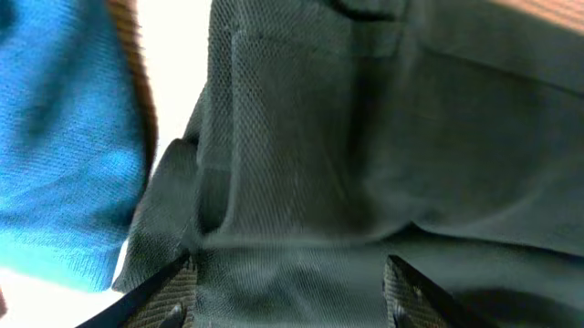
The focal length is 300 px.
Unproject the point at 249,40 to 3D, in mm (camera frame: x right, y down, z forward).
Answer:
(-10, -28, 67)

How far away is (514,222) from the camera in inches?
4.72

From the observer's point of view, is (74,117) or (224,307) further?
(224,307)

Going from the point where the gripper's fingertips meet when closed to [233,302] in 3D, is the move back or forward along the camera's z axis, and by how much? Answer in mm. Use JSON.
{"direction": "forward", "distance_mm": 24}

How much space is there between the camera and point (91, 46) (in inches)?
2.76

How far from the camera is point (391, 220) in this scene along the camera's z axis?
4.33 inches

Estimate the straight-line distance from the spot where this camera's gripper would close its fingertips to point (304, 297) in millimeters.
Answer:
42

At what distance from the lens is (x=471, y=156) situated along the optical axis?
10.5cm

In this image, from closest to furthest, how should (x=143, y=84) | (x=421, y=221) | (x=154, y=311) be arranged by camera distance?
(x=154, y=311), (x=143, y=84), (x=421, y=221)

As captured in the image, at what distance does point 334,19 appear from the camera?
7.7cm

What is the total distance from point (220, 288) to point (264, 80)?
8.4 cm

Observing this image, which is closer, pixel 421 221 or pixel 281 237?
pixel 281 237

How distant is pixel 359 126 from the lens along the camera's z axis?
91 mm

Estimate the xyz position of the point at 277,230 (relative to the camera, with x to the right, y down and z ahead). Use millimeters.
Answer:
(-4, 19, 84)

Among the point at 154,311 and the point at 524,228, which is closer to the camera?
the point at 154,311

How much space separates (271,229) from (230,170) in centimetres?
2.0

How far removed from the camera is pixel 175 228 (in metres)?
0.09

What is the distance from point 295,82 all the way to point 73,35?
51 millimetres

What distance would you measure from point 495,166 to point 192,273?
112mm

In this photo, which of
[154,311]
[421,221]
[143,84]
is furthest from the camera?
[421,221]

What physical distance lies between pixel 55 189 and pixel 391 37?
0.10 m

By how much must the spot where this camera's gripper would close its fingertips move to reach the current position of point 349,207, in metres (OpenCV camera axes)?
(0.019, -0.020, 0.001)

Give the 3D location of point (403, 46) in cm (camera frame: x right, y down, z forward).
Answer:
(3.3, -3.5, 8.6)

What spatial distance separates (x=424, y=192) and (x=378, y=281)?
48 mm

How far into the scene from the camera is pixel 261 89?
70mm

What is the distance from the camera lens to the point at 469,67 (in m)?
0.09

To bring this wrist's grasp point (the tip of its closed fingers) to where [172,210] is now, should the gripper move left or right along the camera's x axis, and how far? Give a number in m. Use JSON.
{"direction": "left", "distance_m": 0.036}
